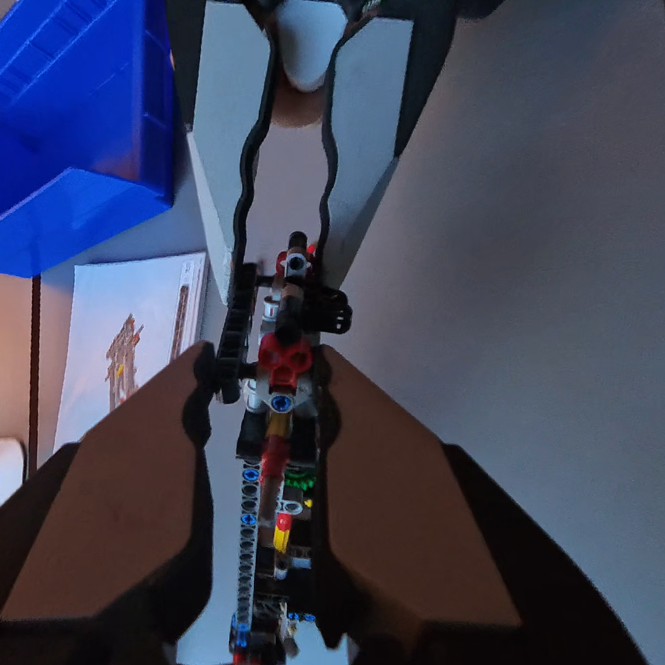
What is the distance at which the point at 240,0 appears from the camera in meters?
0.172

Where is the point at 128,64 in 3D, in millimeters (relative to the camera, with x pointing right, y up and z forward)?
(-219, 278, 510)

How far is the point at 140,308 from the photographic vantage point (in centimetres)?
42.5

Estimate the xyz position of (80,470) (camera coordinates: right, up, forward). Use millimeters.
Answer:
(-47, -26, 78)

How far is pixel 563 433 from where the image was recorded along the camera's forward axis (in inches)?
9.71

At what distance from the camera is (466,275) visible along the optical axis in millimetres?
288

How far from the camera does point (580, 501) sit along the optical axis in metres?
0.236

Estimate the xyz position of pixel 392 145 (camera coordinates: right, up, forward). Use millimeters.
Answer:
(19, 63, 180)

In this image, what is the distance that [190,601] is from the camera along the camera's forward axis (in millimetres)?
66

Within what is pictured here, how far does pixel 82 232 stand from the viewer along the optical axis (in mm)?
452

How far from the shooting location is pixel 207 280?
1.281 feet

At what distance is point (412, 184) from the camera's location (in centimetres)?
31.7
